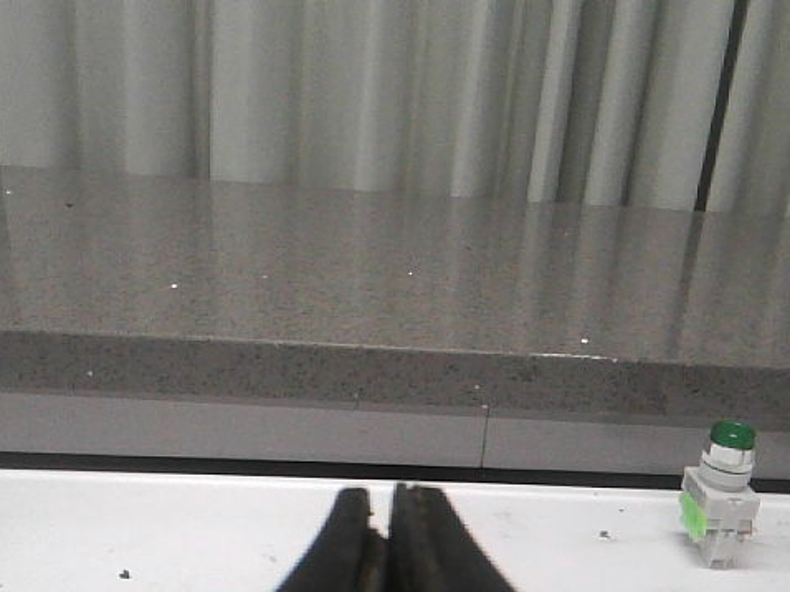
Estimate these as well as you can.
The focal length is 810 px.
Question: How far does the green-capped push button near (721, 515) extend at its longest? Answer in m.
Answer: Approximately 0.085 m.

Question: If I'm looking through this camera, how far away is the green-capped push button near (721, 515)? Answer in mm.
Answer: Approximately 457 mm.

